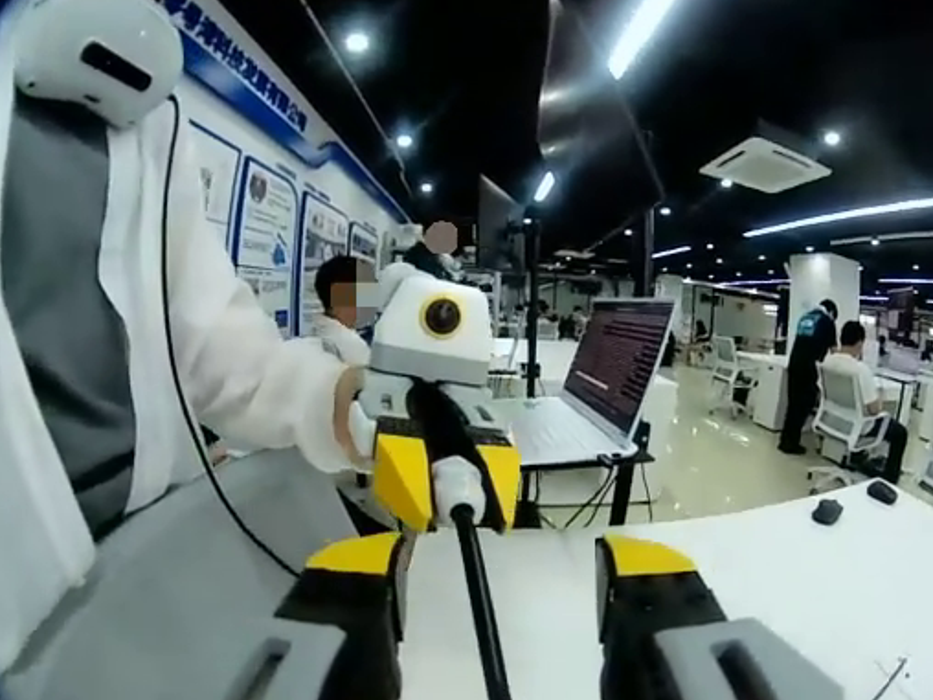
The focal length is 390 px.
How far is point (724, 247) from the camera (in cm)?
526.5
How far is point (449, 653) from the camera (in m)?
0.332
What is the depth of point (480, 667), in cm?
31.5
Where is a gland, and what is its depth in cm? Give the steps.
Location: (460, 489)
Edges: (434, 491), (482, 488)
Apparent size = sqrt((482 - 434)^2 + (491 - 488)^2) = 48 px
Real size: about 1.8 cm
Distance from the camera = focal length * real size / apparent size = 390 * 1.8 / 48 = 14.6 cm
